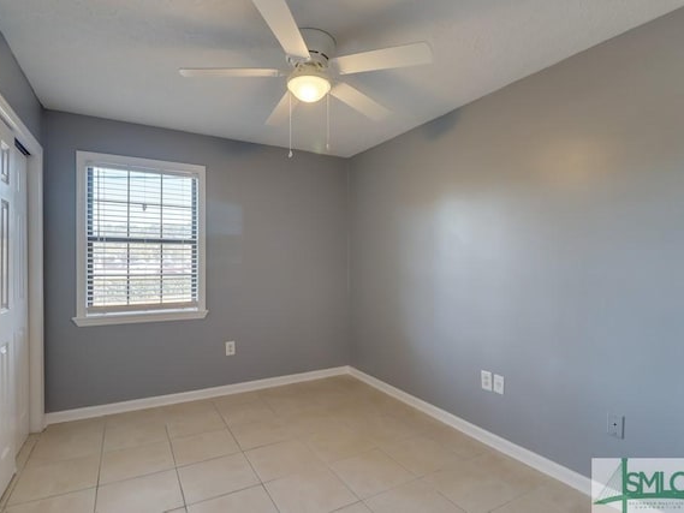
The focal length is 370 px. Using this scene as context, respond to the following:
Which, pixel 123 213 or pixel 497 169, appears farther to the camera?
pixel 123 213

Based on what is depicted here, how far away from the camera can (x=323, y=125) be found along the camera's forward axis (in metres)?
3.17

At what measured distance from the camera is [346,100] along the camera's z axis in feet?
7.12

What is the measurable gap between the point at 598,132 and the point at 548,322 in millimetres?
1101

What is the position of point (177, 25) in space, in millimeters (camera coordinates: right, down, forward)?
(-820, -1148, 1842)

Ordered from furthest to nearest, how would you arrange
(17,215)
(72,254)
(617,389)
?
(72,254) > (17,215) > (617,389)

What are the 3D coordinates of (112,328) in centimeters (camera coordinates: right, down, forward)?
(-189, 59, 304)

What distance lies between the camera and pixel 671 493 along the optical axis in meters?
1.77

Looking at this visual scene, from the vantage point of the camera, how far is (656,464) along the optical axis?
1.82 metres

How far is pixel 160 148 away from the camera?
3208 mm

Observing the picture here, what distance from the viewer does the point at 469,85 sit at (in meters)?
2.47

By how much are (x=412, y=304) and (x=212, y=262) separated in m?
1.86

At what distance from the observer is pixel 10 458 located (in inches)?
82.2

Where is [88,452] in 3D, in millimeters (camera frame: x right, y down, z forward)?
(-1655, 1278, 2409)

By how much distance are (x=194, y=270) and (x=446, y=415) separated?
247cm

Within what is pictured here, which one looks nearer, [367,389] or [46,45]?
[46,45]

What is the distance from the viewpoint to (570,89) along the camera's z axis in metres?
2.14

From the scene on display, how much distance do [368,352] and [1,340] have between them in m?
2.86

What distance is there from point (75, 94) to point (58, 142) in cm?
51

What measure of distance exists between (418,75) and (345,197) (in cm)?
193

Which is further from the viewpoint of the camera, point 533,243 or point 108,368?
point 108,368

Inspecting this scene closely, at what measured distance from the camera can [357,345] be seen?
4010 mm

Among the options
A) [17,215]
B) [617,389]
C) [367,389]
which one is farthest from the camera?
[367,389]
